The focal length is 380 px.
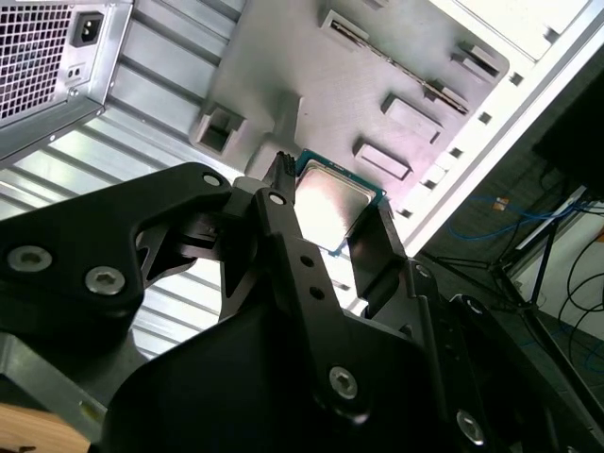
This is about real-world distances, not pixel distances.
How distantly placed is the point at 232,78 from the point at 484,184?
3.991ft

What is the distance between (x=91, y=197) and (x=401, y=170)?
1.033 ft

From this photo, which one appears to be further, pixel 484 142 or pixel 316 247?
pixel 484 142

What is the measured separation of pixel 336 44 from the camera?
311mm

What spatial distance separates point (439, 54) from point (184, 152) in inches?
9.83

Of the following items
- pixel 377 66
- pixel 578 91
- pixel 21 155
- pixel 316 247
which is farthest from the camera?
pixel 578 91

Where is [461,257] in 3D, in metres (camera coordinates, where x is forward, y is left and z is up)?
(1.483, -0.637, -0.134)

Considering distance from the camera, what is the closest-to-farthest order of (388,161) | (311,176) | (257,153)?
(311,176) → (257,153) → (388,161)

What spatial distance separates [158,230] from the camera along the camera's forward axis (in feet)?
0.31

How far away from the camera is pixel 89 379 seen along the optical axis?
0.204ft

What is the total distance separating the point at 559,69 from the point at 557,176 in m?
1.17

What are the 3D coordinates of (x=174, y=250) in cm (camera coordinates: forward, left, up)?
(11.1, 3.8, -0.8)

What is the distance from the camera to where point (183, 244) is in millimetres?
111

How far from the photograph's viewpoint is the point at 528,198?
4.394ft

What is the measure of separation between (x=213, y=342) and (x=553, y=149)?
1427 mm

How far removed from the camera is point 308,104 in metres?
0.34

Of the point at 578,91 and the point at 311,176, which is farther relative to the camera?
the point at 578,91

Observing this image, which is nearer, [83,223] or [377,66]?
[83,223]

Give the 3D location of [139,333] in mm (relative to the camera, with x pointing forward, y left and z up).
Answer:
(505, 220, -150)

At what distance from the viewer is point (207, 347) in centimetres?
6.9

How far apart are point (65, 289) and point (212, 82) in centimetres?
30.3

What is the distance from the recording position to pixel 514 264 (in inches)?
53.10

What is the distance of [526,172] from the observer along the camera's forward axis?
1.28m
